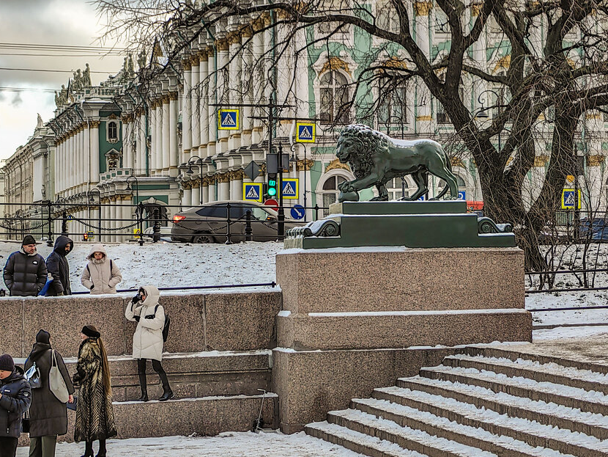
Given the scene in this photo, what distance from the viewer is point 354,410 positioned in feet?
40.7

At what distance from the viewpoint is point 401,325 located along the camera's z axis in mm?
13010

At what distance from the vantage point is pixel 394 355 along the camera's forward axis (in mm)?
12878

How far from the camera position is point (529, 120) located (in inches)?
754

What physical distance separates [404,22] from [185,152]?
164ft

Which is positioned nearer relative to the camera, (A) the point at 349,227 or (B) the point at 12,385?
(B) the point at 12,385

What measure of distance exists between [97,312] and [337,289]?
111 inches

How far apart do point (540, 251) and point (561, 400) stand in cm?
1517

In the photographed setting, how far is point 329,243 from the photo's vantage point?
1297cm

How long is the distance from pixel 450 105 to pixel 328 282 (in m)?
9.94

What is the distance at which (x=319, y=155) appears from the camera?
52.1m

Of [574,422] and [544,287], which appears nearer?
[574,422]

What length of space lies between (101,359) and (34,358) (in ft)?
2.63

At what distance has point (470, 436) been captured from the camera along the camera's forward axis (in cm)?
984

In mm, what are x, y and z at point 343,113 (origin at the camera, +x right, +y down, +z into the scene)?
(866, -2494, 24310)

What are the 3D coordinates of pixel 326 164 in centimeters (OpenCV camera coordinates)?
(104, -296, 5200)

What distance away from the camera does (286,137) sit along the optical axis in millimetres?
49331

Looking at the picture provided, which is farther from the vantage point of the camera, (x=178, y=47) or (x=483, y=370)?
(x=178, y=47)

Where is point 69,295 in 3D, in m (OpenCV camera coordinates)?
(-2.83, 0.80, 13.54)

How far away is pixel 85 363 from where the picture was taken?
11.6 metres

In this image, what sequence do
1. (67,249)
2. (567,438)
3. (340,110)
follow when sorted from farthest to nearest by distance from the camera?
1. (340,110)
2. (67,249)
3. (567,438)

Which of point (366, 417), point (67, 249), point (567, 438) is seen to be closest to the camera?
point (567, 438)

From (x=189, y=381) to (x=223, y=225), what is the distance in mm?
22458
